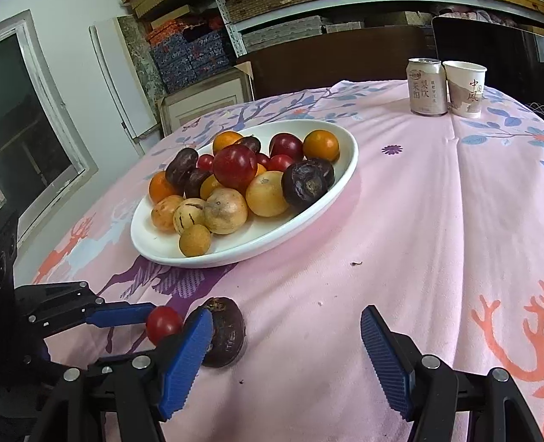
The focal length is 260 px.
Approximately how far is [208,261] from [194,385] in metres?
0.086

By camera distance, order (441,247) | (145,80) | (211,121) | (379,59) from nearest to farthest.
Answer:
(441,247)
(211,121)
(379,59)
(145,80)

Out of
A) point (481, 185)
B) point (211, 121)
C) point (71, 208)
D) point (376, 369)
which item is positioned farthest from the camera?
point (71, 208)

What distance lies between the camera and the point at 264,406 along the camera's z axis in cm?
11.7

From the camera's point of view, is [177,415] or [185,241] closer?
[177,415]

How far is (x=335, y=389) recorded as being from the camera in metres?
0.112

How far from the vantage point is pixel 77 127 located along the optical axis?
102.9 cm

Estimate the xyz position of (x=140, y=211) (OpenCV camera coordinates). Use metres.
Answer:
(-0.157, -0.014, 0.284)

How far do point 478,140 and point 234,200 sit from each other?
0.972 ft

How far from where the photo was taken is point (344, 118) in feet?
1.276

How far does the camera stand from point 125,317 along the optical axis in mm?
170

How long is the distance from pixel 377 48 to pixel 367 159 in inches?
37.67

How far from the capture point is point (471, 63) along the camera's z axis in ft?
0.884

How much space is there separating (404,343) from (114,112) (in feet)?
5.353

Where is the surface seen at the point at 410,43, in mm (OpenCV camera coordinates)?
(557, -760, 792)

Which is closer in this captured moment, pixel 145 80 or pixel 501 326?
pixel 501 326

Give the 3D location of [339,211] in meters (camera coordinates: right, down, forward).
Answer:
(0.059, -0.009, 0.223)

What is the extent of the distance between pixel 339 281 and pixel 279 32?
1.284 metres

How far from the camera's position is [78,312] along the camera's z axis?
0.151 m

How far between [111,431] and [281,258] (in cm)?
19.7

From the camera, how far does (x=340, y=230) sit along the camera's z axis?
204 millimetres

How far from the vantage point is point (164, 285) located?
0.729 feet

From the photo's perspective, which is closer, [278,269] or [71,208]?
[278,269]
